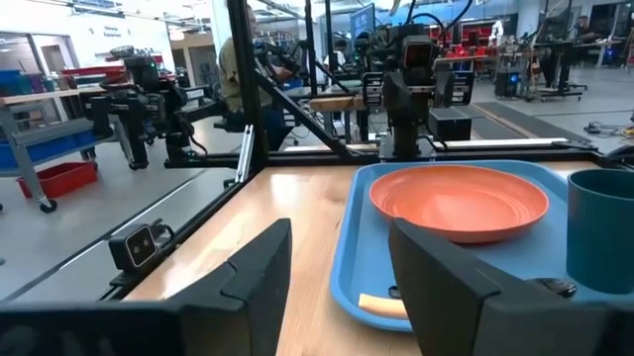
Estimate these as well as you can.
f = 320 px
| depth at the surface at (x=577, y=26) | 4.59 m |
| the surface at (x=318, y=332) range from camera | 0.30 m |
| d(the surface at (x=577, y=26), the surface at (x=295, y=115)) | 5.76 m |
| relative depth the surface at (x=160, y=42) wrt the surface at (x=92, y=294) | 3.02 m |
| line length the surface at (x=318, y=332) to the surface at (x=92, y=294) | 1.70 m |
